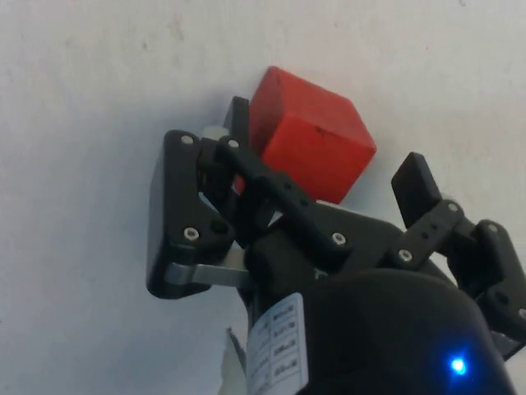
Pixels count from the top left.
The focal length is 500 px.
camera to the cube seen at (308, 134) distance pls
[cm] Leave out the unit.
21.2
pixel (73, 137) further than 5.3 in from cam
Yep.
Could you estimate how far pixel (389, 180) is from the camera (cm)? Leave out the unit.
30.0
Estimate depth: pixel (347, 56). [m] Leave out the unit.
0.246
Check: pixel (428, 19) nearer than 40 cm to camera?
Yep.
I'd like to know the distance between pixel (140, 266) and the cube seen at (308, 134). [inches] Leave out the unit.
6.2
